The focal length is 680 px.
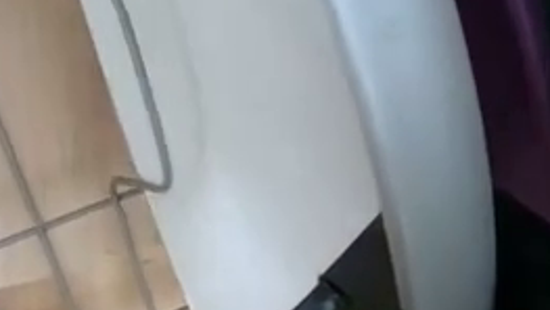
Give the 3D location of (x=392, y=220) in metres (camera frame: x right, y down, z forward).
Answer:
(0.011, 0.006, 0.066)

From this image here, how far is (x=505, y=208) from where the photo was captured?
0.095m

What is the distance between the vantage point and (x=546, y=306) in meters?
0.070

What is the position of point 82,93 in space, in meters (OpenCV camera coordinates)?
(-0.073, -0.024, 0.276)

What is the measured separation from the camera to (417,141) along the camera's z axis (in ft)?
0.213

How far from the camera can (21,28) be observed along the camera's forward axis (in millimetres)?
259

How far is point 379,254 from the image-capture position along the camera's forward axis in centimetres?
8.1

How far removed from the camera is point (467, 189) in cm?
6.7

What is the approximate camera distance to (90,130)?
0.282m

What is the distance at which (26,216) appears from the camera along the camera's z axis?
0.932 feet

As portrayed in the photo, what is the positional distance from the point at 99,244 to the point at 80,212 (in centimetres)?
1.7

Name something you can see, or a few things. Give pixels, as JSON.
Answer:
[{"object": "white plate", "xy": [316, 76]}, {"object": "purple plate", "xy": [515, 57]}]
